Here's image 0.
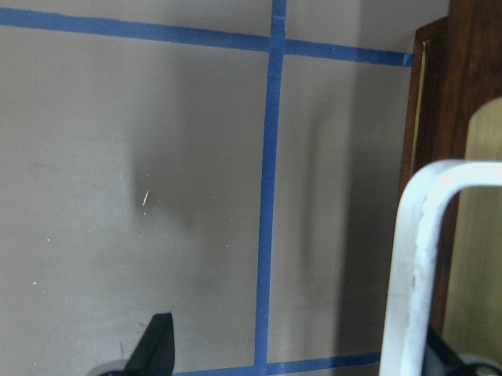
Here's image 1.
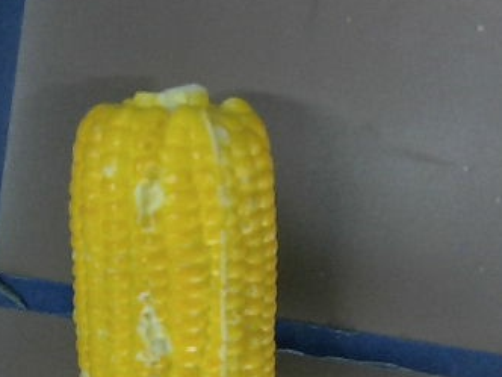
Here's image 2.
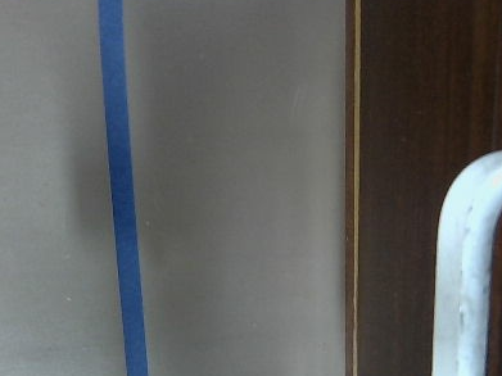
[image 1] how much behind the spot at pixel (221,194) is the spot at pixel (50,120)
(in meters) The spot at pixel (50,120) is farther by 0.032 metres.
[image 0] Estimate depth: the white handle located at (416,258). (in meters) Estimated at 0.129 metres.
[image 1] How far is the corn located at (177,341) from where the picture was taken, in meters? It's about 0.169 metres away.
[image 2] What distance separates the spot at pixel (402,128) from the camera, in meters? 0.244 metres from the camera.
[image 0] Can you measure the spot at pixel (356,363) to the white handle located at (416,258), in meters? I get 0.236 metres.
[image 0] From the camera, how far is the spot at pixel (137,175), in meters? 0.249 metres, roughly.
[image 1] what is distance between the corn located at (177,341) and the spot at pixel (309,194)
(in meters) 0.061 metres or so.
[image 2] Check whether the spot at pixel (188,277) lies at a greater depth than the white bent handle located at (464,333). yes
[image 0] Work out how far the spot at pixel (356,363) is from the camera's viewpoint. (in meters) About 0.323 metres from the camera.
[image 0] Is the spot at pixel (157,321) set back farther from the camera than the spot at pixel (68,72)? no
